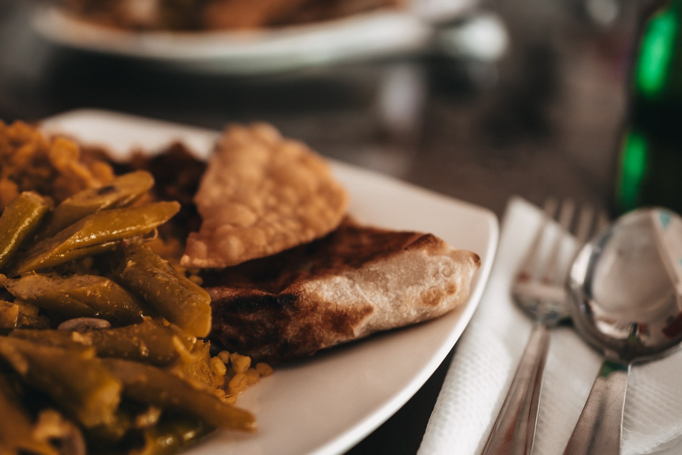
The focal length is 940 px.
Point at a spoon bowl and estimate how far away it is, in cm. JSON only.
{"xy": [639, 286], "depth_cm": 31.8}
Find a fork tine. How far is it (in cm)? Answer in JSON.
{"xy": [559, 241], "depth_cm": 35.2}
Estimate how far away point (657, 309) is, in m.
0.307
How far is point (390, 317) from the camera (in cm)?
27.9
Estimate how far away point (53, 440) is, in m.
0.235
